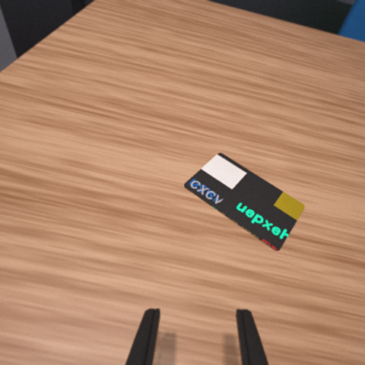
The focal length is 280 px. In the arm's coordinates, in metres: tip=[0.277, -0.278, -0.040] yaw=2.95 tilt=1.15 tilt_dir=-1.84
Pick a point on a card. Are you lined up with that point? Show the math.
Card: at (246, 200)
Where the gripper would land if lowered straight down: (187, 332)
Gap right in the picture: about 0.043 m
Gap up in the picture: about 0.095 m
Picture right, in the arm's axes = (cos(yaw), sin(yaw)) = (cos(2.95), sin(2.95)) = (-0.982, 0.190)
Picture up, in the arm's axes = (-sin(yaw), cos(yaw)) = (-0.190, -0.982)
Move = gap right * picture right + gap up * picture up = 0.043 * (-0.982, 0.190) + 0.095 * (-0.190, -0.982) = (-0.060, -0.085) m
Goal = tip + move = (0.277, -0.278) + (-0.060, -0.085) = (0.217, -0.363) m
Distance to move = sqrt((-0.060)^2 + (-0.085)^2) = 0.104 m
Lined up (within 0.02 m)? 0.104 >= 0.02, so no
